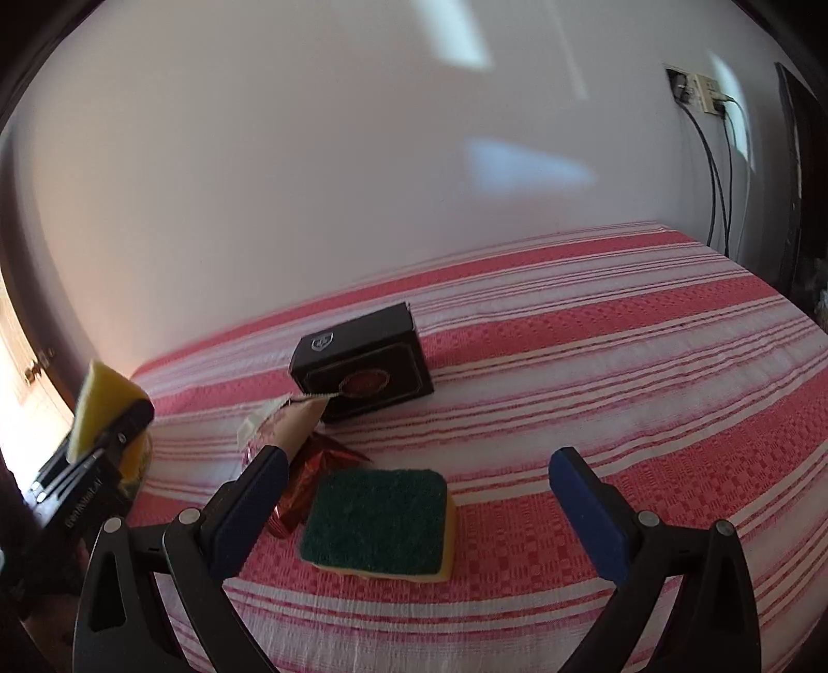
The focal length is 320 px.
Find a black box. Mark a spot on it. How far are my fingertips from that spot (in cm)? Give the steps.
Where the fingertips would meet: pixel (419, 444), depth ≈ 12.9 cm
Black box: pixel (369, 358), depth ≈ 20.5 cm
Ahead = object depth − fingertip depth = 20.5 − 12.9 = 7.6 cm
Right of the fingertips ≈ -3.2 cm
Down from the fingertips ≈ -3.5 cm
Total distance = √(ahead² + right² + down²) = √(7.6² + (-3.2)² + (-3.5)²) = 9.0 cm
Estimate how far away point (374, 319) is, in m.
0.231
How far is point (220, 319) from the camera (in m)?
0.530
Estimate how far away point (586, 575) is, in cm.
10.3
